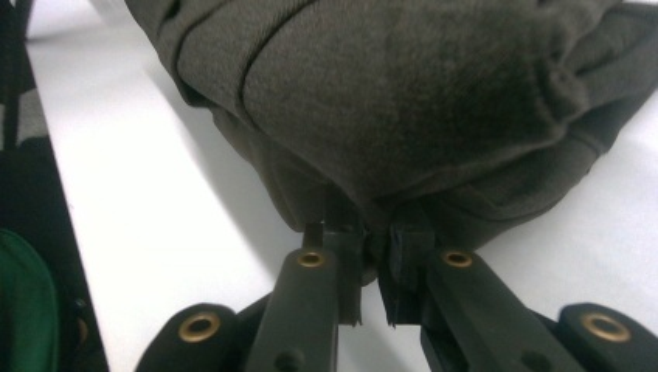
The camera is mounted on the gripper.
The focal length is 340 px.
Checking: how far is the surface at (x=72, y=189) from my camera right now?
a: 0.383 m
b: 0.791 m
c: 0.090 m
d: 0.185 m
d
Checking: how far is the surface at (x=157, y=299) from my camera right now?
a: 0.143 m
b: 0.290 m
a
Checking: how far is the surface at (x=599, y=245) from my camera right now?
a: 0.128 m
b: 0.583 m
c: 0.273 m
a
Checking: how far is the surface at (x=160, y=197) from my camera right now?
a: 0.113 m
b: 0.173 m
b
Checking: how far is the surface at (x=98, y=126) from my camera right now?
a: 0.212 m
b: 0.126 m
a
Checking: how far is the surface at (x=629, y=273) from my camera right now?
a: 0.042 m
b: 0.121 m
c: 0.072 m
b
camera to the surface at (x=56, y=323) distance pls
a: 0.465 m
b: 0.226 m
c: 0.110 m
b
